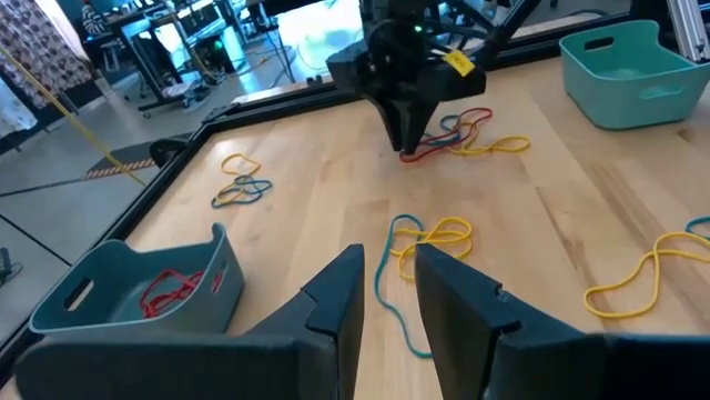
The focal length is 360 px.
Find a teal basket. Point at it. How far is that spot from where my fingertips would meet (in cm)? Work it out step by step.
Where the fingertips would meet: at (391, 266), depth ≈ 11.0 cm
Teal basket: at (132, 291), depth ≈ 36.4 cm
Ahead = object depth - fingertip depth = 36.4 - 11.0 = 25.4 cm
Right of the fingertips ≈ -24.0 cm
Down from the fingertips ≈ 7.1 cm
Distance = sqrt(ahead^2 + right^2 + down^2) = sqrt(25.4^2 + (-24.0)^2 + 7.1^2) = 35.7 cm
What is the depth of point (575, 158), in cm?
35.4
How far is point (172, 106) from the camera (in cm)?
426.3
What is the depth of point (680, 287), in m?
0.23
